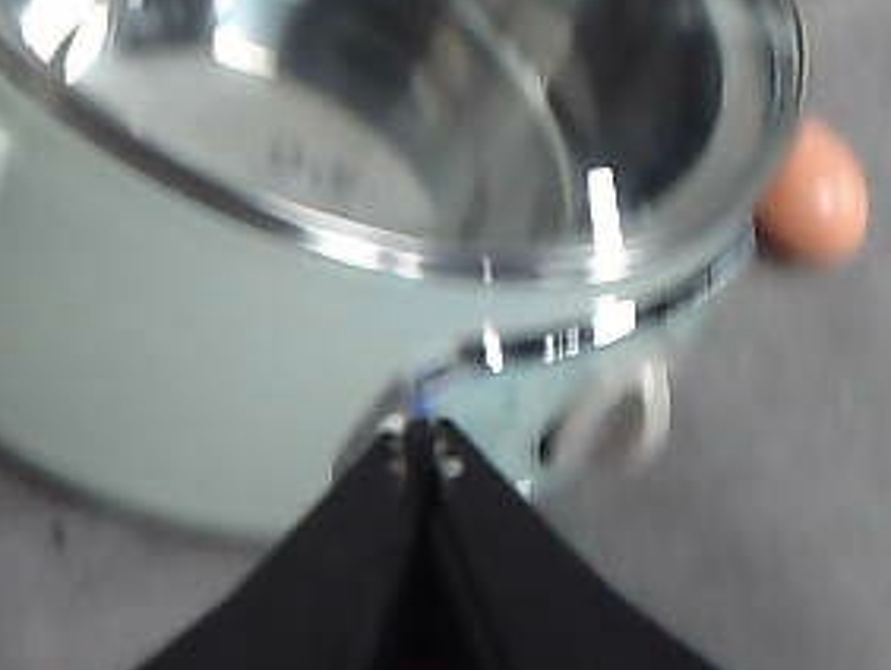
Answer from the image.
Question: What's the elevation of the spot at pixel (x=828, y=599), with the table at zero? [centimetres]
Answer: 0.0 centimeters

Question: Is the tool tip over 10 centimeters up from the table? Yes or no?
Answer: yes

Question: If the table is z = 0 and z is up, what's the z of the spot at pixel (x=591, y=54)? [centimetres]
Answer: 7.7 centimeters

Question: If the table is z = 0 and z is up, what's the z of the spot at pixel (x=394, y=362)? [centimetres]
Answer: 11.1 centimeters

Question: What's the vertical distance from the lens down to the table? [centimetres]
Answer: 34.1 centimeters

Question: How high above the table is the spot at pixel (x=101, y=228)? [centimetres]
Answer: 11.8 centimeters

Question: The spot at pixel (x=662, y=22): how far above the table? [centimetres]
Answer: 10.5 centimeters

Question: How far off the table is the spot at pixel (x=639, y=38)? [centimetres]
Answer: 9.6 centimeters

